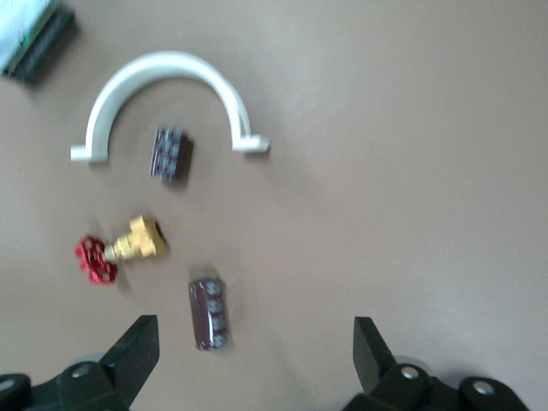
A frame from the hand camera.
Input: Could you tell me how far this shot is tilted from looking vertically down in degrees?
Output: 12
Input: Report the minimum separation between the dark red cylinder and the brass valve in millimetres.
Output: 42
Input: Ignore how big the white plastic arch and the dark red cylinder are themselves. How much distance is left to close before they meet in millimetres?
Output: 119
